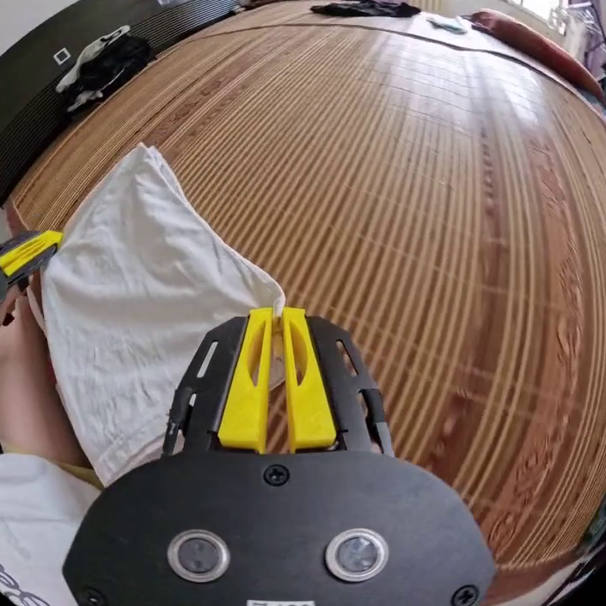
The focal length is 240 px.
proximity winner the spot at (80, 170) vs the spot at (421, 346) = The spot at (421, 346).
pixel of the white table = Not in view.
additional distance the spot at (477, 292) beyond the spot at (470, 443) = 5.1 centimeters.
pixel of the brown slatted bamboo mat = (419, 203)
